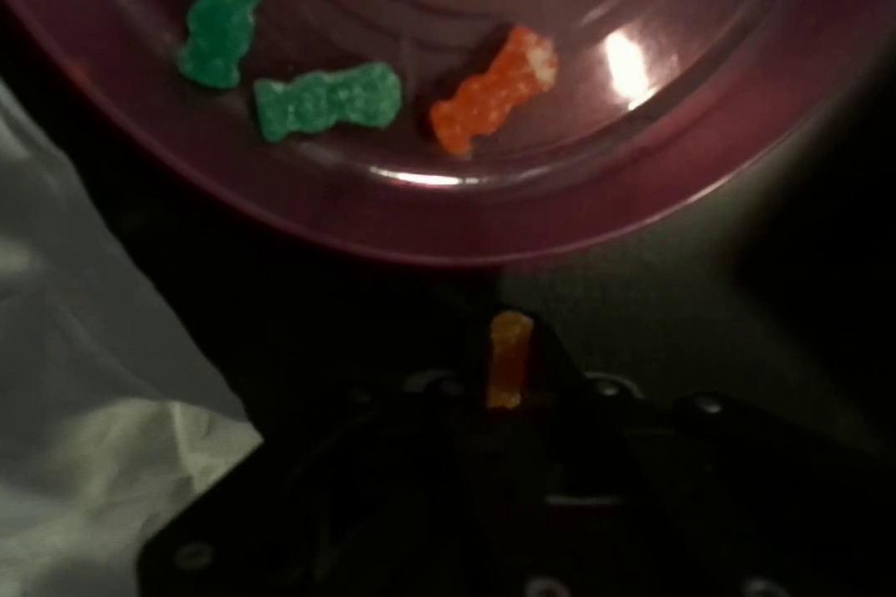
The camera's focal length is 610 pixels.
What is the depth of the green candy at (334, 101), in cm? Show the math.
Physical span ≈ 2.9 cm
Opposite edges: (258, 113), (400, 91)
Apparent span = √((400 − 258)² + (113 − 91)²) = 144 px
Distance from the camera = focal length × physical span ÷ apparent span = 610 × 2.9 ÷ 144 = 12.3 cm
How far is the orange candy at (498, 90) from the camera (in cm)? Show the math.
Physical span ≈ 3.1 cm
Opposite edges: (441, 145), (551, 40)
Apparent span = √((551 − 441)² + (145 − 40)²) = 152 px
Distance from the camera = focal length × physical span ÷ apparent span = 610 × 3.1 ÷ 152 = 12.4 cm
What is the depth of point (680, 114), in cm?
14.0
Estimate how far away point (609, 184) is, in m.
0.14
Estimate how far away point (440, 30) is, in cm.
12.7
